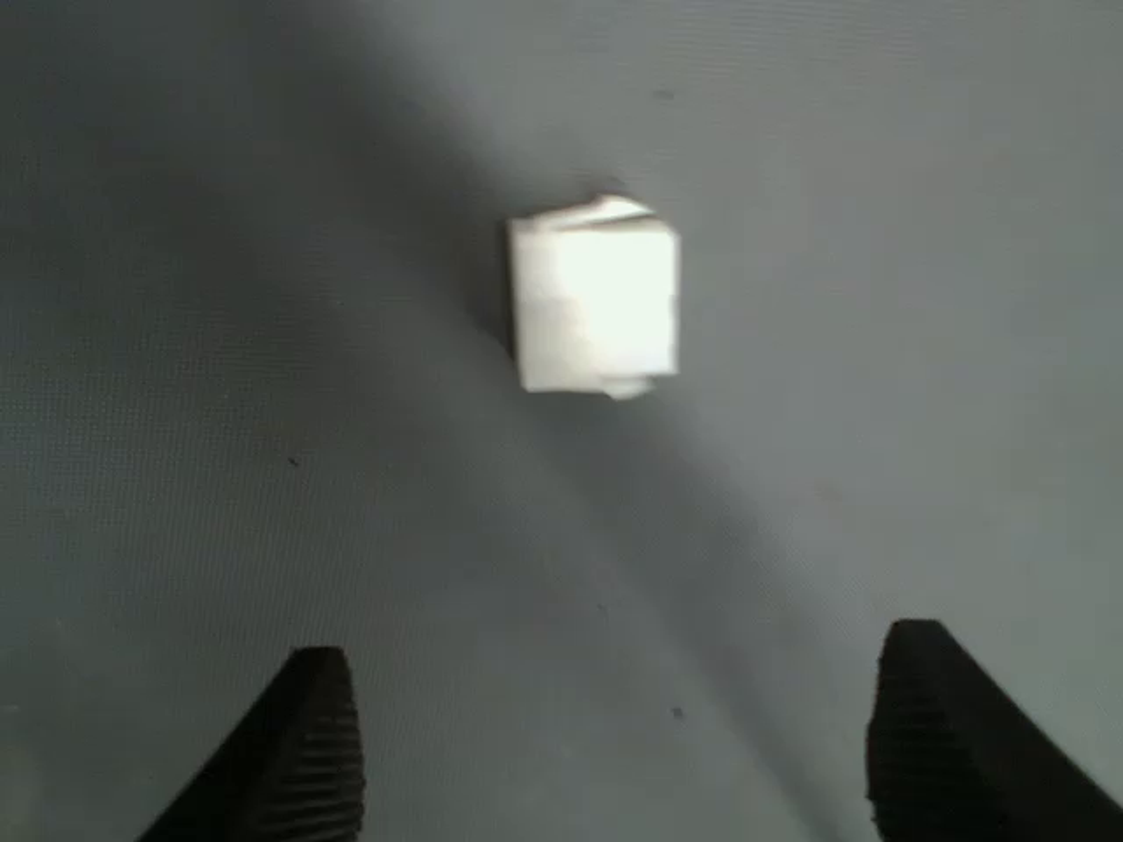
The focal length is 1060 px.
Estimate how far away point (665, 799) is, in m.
0.134
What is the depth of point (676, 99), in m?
0.162
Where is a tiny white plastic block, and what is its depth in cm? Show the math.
Location: (593, 264)
Opposite edges: (593, 202), (593, 390)
Apparent size = 390 - 202 = 188 px
Real size ≈ 2.9 cm
Distance from the camera = focal length × real size / apparent size = 1060 × 2.9 / 188 = 16.4 cm
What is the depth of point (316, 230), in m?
0.164
